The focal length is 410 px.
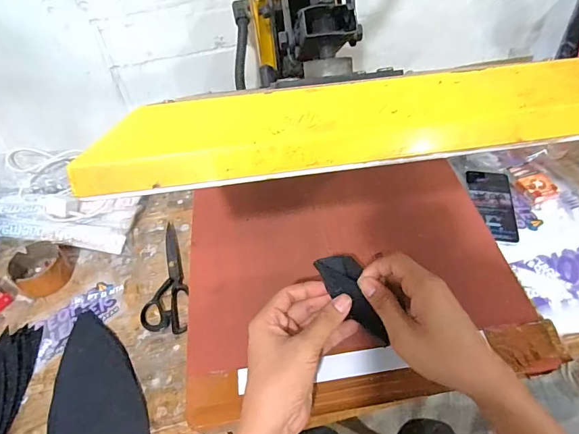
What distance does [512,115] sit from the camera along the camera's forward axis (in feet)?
0.827

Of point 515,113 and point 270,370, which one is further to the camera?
point 270,370

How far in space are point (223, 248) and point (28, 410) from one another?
0.346m

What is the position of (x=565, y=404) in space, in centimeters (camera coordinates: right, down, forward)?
(74.0, 50.4, 107.7)

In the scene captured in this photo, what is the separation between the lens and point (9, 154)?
2.538ft

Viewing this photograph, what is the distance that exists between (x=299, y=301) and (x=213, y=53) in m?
0.516

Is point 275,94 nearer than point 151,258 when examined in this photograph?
Yes

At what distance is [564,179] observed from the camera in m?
0.733

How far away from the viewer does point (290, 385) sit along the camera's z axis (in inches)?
12.95

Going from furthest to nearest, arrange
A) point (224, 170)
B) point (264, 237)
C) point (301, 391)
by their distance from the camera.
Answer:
point (264, 237), point (301, 391), point (224, 170)

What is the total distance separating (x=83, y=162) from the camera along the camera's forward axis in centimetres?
23.9

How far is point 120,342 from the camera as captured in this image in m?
0.608

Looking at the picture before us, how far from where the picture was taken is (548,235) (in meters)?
0.650

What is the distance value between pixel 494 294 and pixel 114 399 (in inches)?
19.65

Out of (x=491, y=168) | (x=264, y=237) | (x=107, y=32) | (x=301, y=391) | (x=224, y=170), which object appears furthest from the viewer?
(x=491, y=168)

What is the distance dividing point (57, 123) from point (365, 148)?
0.704 meters

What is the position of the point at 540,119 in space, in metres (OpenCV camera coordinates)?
(0.160, -0.062, 0.254)

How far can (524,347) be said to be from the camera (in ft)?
1.309

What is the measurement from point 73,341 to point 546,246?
74.5cm

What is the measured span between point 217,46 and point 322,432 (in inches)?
26.78

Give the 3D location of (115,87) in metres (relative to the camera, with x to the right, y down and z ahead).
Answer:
(-0.309, -0.231, 0.728)

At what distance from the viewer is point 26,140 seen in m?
0.762

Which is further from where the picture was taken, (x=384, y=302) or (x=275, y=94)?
(x=384, y=302)
